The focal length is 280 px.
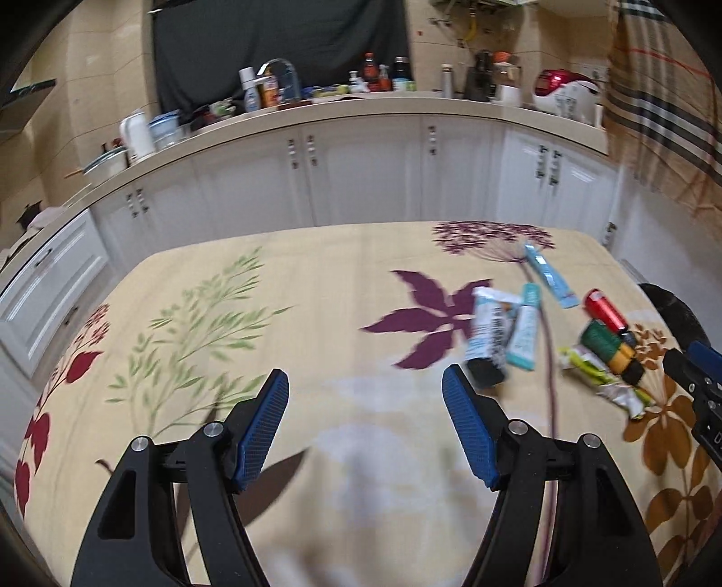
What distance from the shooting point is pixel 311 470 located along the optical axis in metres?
0.138

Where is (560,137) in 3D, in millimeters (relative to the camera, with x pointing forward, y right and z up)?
(568, 594, 502)

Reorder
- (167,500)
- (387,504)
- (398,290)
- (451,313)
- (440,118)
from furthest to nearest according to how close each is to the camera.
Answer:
(440,118), (398,290), (451,313), (387,504), (167,500)

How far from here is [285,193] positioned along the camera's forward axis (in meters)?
0.975

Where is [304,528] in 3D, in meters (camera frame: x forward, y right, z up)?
(0.110, -0.033, -0.122)

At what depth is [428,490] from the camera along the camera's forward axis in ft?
0.409

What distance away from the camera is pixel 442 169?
96.9 centimetres

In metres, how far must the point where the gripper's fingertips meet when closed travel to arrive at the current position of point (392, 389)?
0.055

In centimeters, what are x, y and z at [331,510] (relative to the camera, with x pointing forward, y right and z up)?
(11.9, -1.8, -11.3)

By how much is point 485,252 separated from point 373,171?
0.805 meters

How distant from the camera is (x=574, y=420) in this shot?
0.447ft

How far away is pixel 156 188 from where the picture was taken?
2.781ft

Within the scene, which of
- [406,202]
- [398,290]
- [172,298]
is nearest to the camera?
[398,290]

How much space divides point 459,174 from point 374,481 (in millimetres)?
1119

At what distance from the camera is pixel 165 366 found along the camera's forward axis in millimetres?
199

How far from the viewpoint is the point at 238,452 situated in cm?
6.6

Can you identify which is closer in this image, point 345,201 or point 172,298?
point 172,298

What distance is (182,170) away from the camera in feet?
2.724

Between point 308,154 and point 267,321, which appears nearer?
point 267,321

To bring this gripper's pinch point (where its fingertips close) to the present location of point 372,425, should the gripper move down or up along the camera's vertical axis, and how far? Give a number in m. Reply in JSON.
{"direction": "down", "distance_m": 0.040}

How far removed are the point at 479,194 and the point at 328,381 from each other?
113.0cm

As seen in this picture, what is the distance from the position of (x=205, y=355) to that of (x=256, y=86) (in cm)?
156.2

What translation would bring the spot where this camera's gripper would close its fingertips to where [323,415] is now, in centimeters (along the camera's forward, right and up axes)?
(3.5, -2.6, -3.7)

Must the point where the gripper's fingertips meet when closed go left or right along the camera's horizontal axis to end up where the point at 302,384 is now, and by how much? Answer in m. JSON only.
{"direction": "left", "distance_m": 0.044}

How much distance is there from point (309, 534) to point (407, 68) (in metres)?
1.747

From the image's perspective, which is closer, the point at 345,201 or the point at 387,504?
the point at 387,504

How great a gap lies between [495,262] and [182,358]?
0.327 m
